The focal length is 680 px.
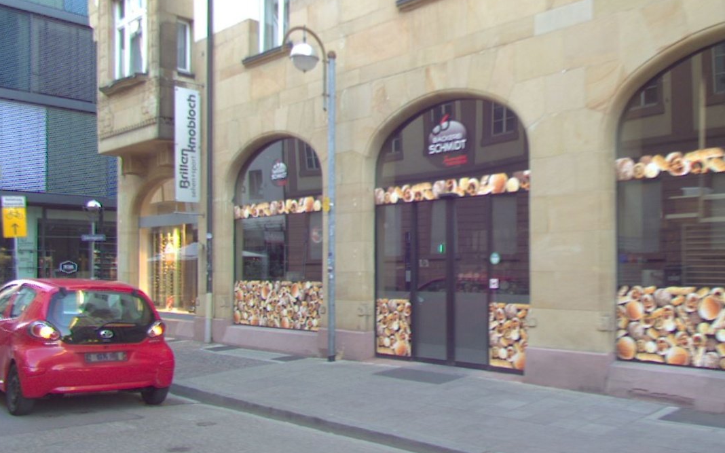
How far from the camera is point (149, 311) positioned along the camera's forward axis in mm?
8415

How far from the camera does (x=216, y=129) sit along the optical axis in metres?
13.7

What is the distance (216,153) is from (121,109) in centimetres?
286

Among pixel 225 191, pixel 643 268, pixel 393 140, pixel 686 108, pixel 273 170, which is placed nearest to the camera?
pixel 643 268

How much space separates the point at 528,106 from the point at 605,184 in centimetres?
143

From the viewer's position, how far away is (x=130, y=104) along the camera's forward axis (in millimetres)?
14848

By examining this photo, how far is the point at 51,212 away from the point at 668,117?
2440 centimetres

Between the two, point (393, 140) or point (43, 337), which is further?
point (393, 140)

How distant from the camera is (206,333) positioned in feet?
44.0

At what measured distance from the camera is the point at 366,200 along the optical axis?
10281 mm

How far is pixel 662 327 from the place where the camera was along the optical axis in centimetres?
675

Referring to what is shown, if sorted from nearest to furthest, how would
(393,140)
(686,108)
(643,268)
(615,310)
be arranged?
(615,310) → (643,268) → (686,108) → (393,140)

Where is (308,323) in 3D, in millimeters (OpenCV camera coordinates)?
(-871, 1583, 11549)

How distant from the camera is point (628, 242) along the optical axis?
24.5ft

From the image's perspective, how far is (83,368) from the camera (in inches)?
306

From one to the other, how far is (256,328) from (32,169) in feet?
59.5

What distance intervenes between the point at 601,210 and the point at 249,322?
7.63m

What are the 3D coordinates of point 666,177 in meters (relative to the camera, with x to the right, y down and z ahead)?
(3.20, -0.51, 6.80)

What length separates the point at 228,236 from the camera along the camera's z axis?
1344 cm

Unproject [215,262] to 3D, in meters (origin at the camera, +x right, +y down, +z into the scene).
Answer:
(-2.75, 0.67, 13.53)

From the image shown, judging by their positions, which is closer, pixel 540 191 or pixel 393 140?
pixel 540 191

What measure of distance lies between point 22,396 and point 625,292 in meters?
6.44

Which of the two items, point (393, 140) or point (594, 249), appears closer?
point (594, 249)
